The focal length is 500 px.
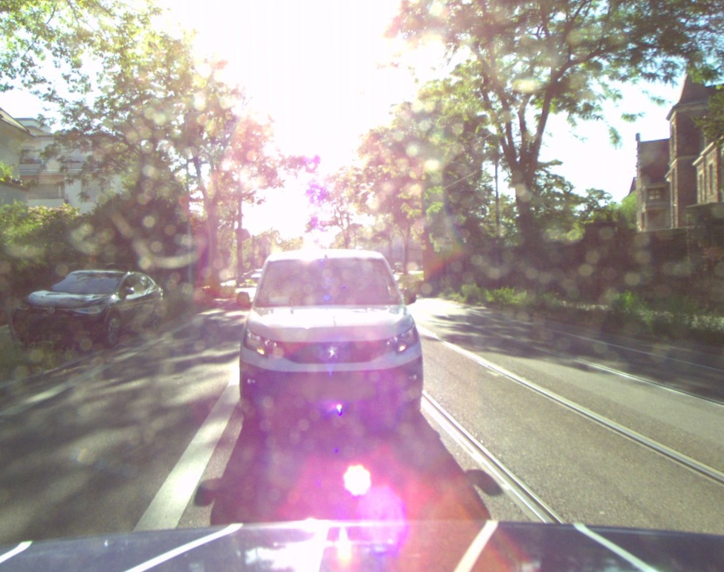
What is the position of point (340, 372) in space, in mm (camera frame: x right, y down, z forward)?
(-213, 729, 4251)

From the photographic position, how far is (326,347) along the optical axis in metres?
4.39

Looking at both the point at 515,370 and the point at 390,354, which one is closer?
the point at 390,354

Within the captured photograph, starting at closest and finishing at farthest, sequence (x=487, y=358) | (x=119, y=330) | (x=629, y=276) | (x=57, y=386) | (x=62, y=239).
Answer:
(x=57, y=386)
(x=487, y=358)
(x=119, y=330)
(x=629, y=276)
(x=62, y=239)

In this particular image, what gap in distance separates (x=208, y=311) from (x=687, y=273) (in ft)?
53.8

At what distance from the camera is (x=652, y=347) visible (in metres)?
10.1

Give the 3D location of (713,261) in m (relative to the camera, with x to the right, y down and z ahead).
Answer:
(8.70, -0.63, 13.24)

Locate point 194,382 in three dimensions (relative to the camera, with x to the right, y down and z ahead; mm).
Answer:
(-2600, 1467, 7438)

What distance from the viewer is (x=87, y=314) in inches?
367

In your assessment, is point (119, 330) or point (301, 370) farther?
point (119, 330)

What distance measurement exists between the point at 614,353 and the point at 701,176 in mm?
53367

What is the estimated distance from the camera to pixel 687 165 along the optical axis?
2277 inches

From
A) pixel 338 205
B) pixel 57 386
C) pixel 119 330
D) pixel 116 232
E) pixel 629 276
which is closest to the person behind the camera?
pixel 57 386

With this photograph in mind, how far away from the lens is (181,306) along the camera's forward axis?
16.8 meters

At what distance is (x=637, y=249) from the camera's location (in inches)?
638

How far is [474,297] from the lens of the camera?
20.7m

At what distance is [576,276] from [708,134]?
19.9 feet

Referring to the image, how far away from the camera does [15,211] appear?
17.8 meters

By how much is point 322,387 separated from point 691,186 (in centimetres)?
6580

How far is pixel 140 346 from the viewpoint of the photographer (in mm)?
11183

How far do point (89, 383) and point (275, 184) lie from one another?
104 ft

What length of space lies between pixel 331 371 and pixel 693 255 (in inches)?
516

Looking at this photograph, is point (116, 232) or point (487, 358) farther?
point (116, 232)
